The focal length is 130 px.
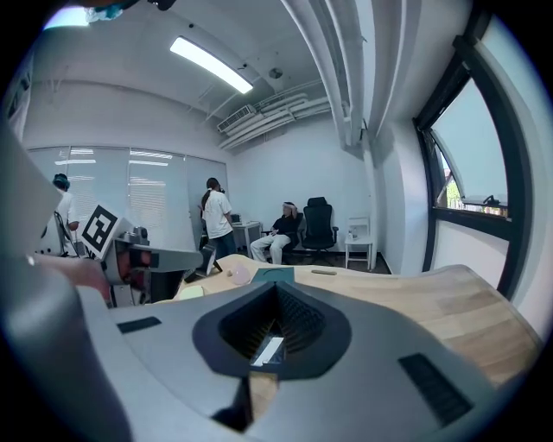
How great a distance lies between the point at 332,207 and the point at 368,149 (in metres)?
1.15

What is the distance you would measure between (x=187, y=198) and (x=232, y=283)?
259.5cm

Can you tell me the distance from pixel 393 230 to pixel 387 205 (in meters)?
0.42

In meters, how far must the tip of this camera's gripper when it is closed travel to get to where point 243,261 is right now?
0.80

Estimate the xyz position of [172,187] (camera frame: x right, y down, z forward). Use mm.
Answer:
(-2055, -588, 2143)

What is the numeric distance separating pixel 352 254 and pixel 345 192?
3.944 feet

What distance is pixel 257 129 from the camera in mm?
2507

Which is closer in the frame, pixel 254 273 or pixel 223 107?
pixel 254 273

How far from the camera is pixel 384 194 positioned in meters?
1.64

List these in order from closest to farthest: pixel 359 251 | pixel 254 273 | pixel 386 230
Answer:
pixel 254 273 → pixel 386 230 → pixel 359 251

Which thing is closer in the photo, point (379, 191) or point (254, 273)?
point (254, 273)

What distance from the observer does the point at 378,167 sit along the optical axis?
170.1 cm

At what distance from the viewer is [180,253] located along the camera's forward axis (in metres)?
0.15

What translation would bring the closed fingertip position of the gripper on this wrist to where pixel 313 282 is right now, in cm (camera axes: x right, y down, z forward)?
(15.8, 21.8, 39.1)

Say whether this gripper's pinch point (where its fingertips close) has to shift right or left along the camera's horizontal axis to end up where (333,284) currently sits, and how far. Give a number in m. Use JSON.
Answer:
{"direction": "right", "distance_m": 0.229}

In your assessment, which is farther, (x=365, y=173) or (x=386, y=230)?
(x=365, y=173)

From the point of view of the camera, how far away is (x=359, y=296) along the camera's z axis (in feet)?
1.17

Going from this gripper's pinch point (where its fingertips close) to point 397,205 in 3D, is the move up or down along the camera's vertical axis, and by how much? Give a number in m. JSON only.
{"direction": "up", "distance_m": 0.183}

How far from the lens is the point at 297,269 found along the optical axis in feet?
2.08

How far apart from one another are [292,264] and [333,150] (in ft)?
7.49

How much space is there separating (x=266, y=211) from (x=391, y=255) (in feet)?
8.33

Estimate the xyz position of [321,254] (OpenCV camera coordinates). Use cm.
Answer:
(91.5, 74.5, 251.1)

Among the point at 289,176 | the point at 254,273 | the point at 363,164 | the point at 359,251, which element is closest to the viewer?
the point at 254,273

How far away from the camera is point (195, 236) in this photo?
2528 millimetres

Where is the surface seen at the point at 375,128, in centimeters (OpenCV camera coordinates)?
(138.3, -125.3, 135.3)

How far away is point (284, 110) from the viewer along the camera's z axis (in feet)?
6.63

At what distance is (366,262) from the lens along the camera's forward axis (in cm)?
191.4
